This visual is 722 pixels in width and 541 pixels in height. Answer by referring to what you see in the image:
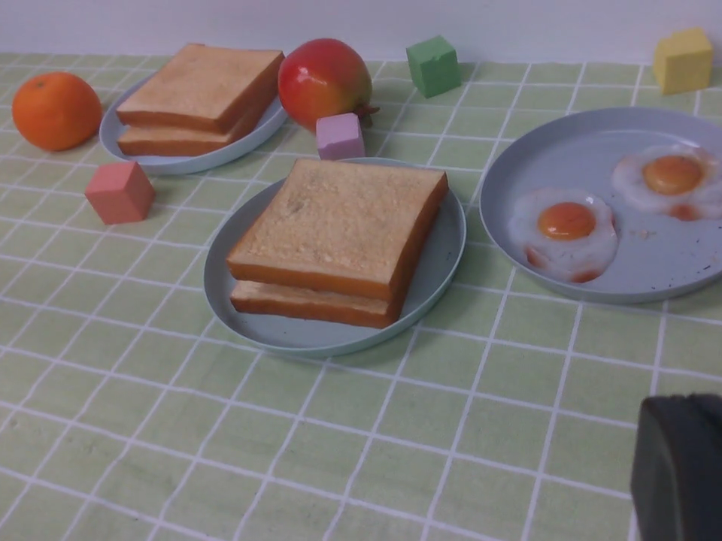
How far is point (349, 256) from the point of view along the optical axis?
1.394ft

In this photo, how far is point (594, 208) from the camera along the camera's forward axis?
0.458m

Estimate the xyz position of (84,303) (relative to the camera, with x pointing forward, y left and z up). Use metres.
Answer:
(0.525, 0.204, -0.024)

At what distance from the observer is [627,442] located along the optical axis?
0.345 metres

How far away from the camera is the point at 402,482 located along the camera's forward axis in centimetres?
36.2

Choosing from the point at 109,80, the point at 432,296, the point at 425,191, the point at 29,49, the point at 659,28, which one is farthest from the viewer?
the point at 29,49

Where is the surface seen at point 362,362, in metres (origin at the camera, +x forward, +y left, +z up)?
(0.423, -0.001, -0.057)

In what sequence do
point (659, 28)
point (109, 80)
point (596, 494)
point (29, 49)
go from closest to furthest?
point (596, 494) < point (659, 28) < point (109, 80) < point (29, 49)

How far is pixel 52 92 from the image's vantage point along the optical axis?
65.6 cm

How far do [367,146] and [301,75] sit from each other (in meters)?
0.079

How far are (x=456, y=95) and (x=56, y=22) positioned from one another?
1.658 ft

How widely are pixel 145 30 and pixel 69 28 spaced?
11.0 cm

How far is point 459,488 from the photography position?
0.351m

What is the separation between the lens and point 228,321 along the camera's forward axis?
1.506ft

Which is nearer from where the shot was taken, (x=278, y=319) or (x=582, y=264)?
(x=582, y=264)

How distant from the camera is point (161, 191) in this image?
0.604 metres

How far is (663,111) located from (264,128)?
32.6cm

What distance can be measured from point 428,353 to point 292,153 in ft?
0.851

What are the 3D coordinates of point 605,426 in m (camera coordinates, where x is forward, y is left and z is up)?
(0.354, -0.130, -0.083)

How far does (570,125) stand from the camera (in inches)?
20.18

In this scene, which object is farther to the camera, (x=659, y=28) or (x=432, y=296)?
(x=659, y=28)

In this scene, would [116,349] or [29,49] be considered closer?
[116,349]

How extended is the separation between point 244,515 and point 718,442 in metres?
0.321
